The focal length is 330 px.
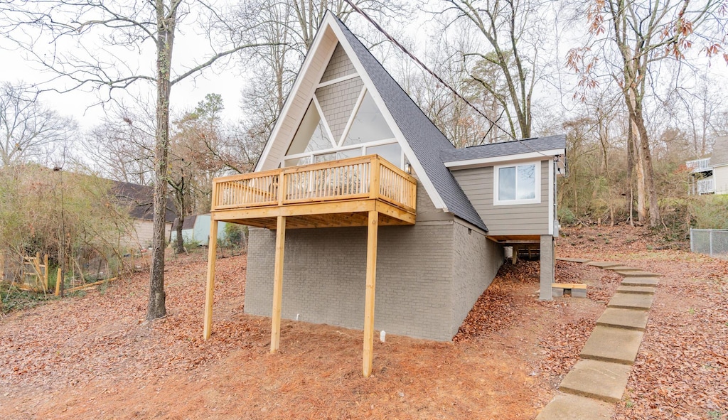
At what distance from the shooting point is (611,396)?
4.33m

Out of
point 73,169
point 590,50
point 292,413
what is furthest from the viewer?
point 73,169

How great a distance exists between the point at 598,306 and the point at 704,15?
665cm

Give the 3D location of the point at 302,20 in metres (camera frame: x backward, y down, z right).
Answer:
(-16.20, -9.16, -2.98)

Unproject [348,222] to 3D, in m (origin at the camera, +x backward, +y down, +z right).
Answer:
(-7.84, 0.30, -0.37)

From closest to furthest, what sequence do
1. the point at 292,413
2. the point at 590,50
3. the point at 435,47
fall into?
1. the point at 590,50
2. the point at 292,413
3. the point at 435,47

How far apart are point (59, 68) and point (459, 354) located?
36.9 ft

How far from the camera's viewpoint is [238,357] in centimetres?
649

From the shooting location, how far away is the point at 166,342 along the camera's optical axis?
7508mm

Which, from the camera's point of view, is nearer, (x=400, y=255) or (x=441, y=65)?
(x=400, y=255)

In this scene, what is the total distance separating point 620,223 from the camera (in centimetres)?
1938

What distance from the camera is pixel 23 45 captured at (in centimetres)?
719

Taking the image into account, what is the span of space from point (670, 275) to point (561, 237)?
928cm

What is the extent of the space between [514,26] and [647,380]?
17149mm

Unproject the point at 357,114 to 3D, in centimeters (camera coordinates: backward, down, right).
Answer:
(-862, -246, -16)

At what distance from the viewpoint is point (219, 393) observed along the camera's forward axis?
16.9 ft

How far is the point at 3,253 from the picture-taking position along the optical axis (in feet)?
40.5

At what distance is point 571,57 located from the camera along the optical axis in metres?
3.52

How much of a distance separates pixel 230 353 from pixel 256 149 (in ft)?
40.5

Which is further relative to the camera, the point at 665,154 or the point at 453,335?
the point at 665,154

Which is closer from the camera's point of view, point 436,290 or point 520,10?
point 436,290

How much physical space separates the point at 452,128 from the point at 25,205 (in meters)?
21.2

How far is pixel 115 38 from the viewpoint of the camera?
29.0ft
